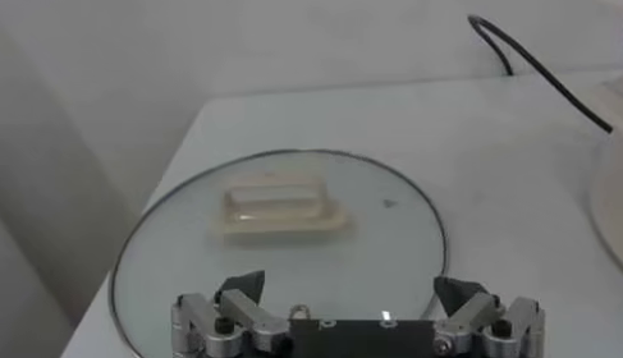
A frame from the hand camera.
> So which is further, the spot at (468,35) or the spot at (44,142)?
The spot at (44,142).
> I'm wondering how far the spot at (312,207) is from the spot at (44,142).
22.5 in.
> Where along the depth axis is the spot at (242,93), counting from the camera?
25.1 in.
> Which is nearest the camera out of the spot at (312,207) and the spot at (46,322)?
The spot at (312,207).
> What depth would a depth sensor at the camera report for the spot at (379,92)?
23.5 in.
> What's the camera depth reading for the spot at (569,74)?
23.9 in.
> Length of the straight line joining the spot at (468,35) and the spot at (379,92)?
5.7 in.
